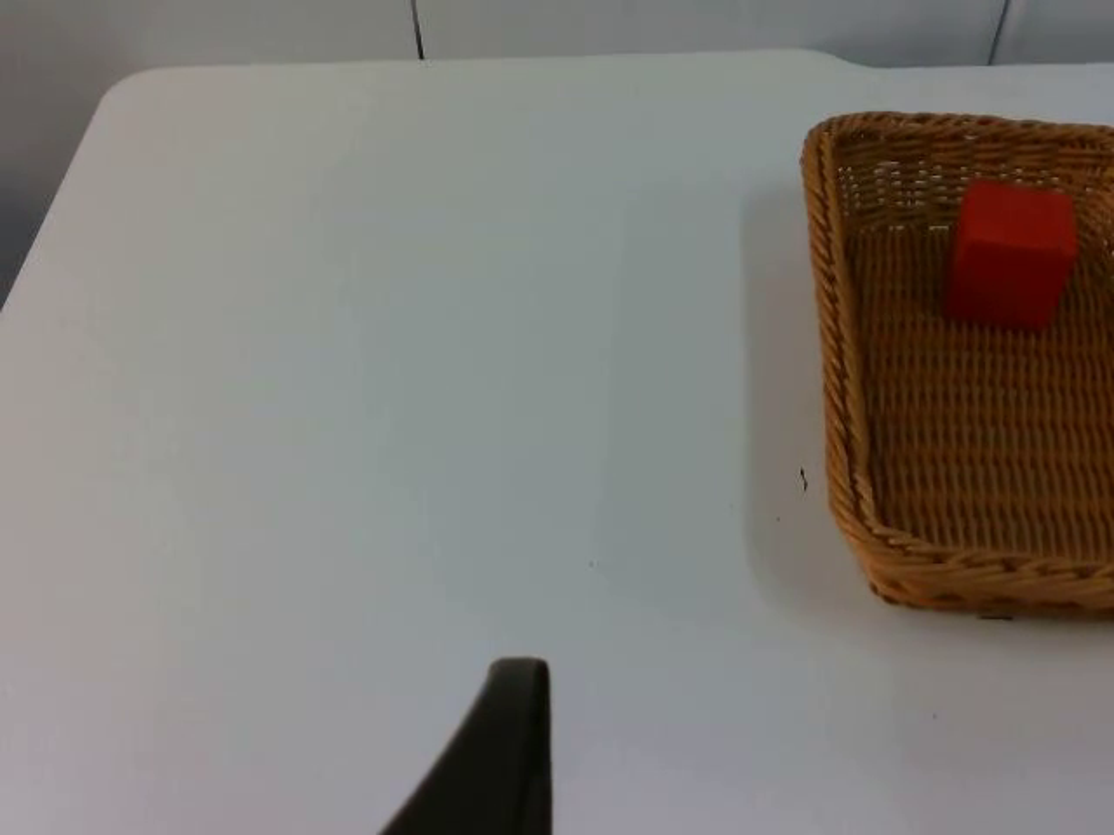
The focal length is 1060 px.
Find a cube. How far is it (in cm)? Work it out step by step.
Position in the image: (1015, 235)
Opposite edges: (1002, 325), (1025, 188)
Apparent span = √((1025 − 1002)² + (325 − 188)²) = 139 px
Actual span ≈ 6.8 cm
Depth = focal length × actual span ÷ apparent span = 1060 × 6.8 ÷ 139 = 51.9 cm
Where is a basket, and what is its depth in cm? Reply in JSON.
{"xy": [972, 434], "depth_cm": 50.5}
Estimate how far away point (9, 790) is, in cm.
41.9
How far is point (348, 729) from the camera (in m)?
0.43
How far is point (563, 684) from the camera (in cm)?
44.1
